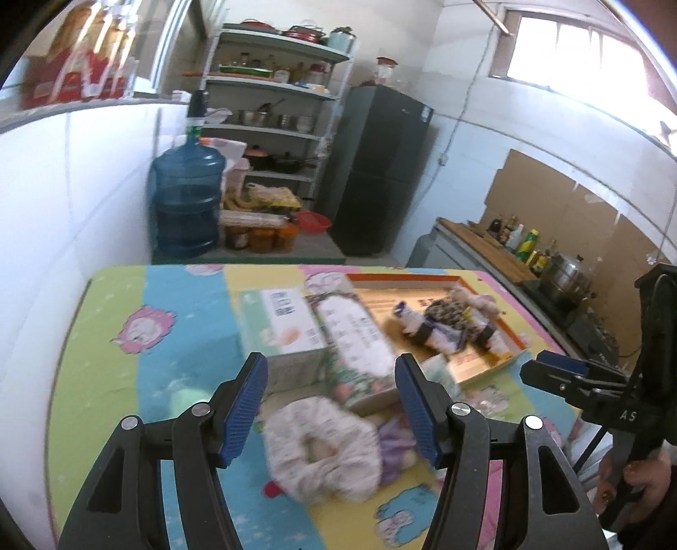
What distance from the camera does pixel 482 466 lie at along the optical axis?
0.05 meters

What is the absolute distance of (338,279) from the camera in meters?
0.45

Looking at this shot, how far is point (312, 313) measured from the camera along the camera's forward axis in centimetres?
28.6

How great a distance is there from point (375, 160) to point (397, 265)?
3.396ft

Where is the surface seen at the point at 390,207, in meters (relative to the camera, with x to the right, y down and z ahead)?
(0.509, -0.738, 2.223)

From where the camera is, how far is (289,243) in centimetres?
104.3

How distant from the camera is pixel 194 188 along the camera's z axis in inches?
29.56

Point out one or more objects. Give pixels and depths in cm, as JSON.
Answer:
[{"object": "frilled fabric cap", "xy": [323, 456], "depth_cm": 18.1}]

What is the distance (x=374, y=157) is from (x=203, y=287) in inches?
73.72

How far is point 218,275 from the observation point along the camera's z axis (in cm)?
37.6

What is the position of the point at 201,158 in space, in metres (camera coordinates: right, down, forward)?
(-0.443, -0.439, 0.715)

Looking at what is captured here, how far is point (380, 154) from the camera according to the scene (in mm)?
1828

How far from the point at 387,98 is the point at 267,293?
1.92 m

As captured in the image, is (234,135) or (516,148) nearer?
(516,148)

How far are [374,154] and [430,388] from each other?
205.5 centimetres

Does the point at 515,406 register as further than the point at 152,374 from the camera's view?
Yes

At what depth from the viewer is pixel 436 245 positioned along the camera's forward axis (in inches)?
56.13

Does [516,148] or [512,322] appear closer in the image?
[512,322]
